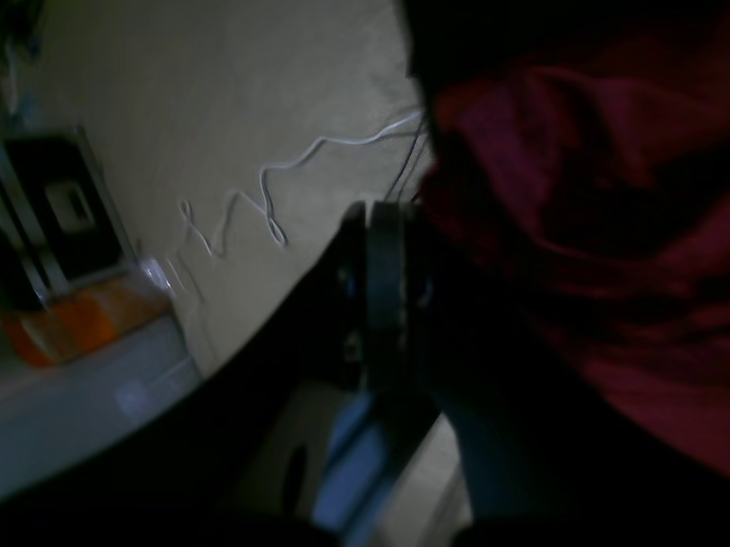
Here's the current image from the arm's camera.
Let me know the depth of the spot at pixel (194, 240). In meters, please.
~1.58 m
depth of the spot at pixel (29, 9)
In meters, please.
~1.64 m
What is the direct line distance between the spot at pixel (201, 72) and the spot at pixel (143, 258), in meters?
~0.85 m
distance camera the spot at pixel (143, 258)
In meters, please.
~1.81 m
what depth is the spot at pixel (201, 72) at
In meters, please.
~1.28 m
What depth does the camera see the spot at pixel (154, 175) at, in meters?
~1.57 m
